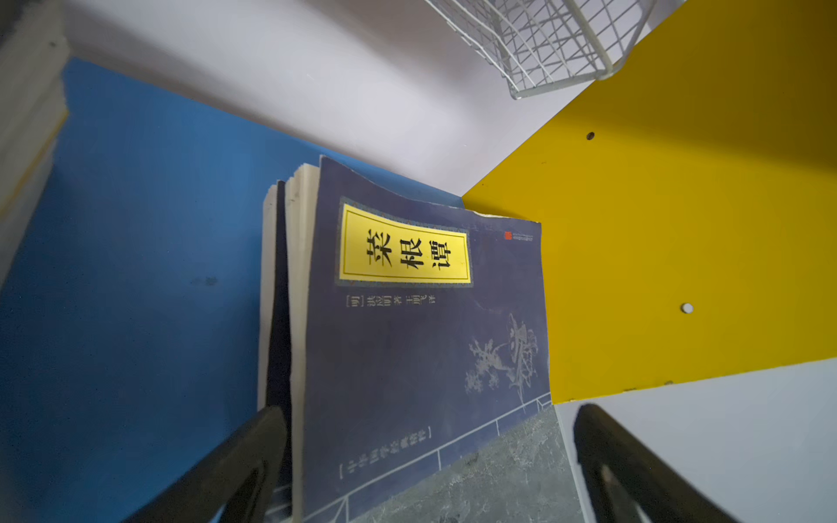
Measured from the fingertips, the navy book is 5.8 cm away.
